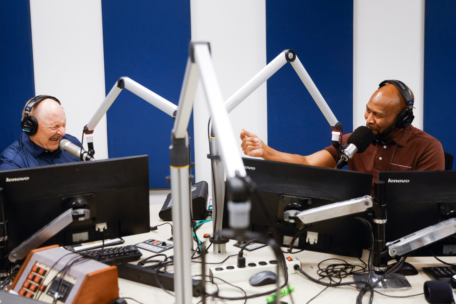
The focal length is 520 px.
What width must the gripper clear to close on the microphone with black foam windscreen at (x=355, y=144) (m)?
0.08 m.
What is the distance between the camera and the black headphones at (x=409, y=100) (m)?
2.38 m.
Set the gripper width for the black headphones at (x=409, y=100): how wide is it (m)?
0.17 m.
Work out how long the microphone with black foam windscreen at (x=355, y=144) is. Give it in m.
0.21 m.
